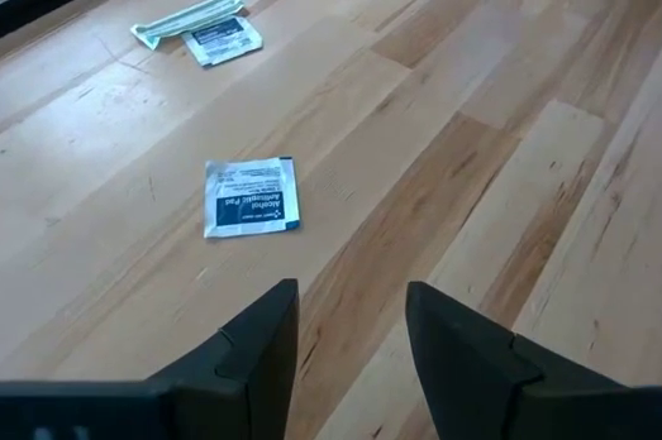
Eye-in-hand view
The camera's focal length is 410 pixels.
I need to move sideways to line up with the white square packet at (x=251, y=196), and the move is 0.05 m to the left.
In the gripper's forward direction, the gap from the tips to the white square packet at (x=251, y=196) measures 0.13 m.
